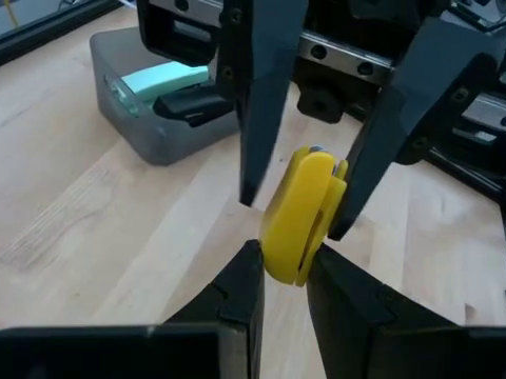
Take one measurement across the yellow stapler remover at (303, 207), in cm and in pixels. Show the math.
Actual size ≈ 3.9 cm
Edge pixels: (272, 277), (328, 152)
Size in the image = √((328 - 272)² + (277 - 152)²) = 137 px
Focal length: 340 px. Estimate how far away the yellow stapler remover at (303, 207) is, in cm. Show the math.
Depth = focal length × actual size / size in the image = 340 × 3.9 / 137 = 9.7 cm
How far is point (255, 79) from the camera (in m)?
0.103
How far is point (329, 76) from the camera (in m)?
0.152
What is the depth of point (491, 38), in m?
0.108
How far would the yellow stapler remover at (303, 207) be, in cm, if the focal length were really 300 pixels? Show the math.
Depth = focal length × actual size / size in the image = 300 × 3.9 / 137 = 8.5 cm
